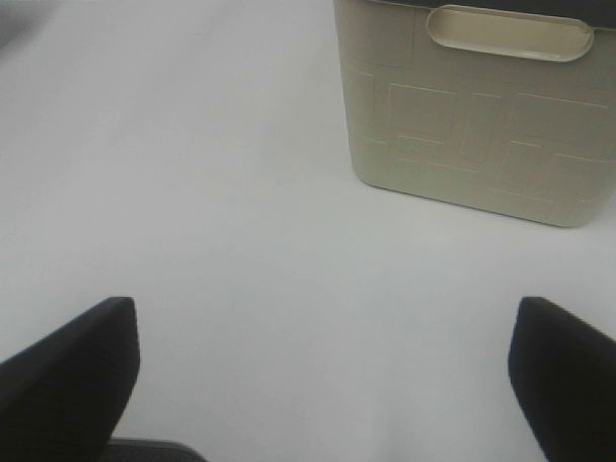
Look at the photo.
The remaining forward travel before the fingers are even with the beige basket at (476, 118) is 0.25 m.
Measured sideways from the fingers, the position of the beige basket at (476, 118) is 0.11 m right.
